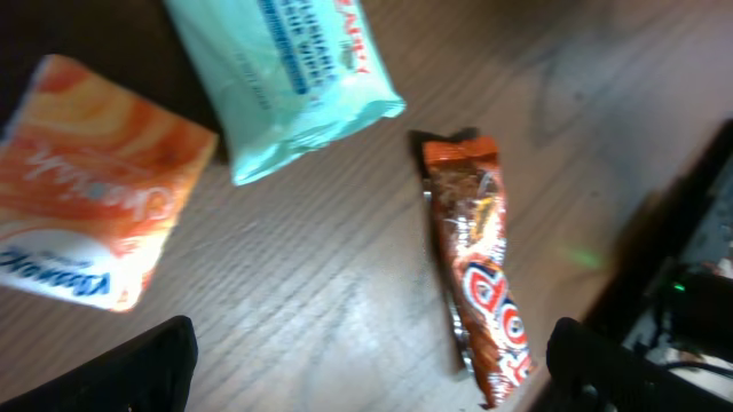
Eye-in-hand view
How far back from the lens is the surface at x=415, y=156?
Depth: 0.207 m.
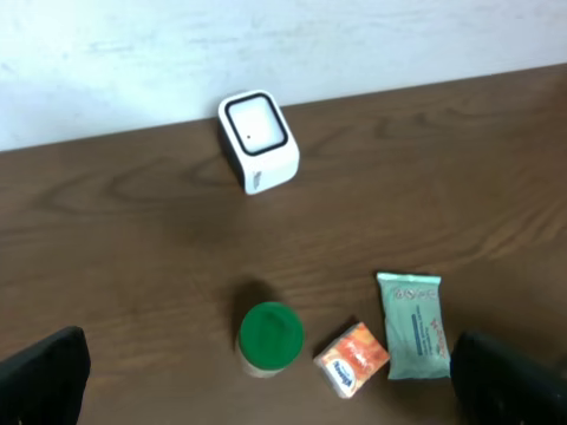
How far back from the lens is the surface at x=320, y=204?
Depth: 0.579 m.
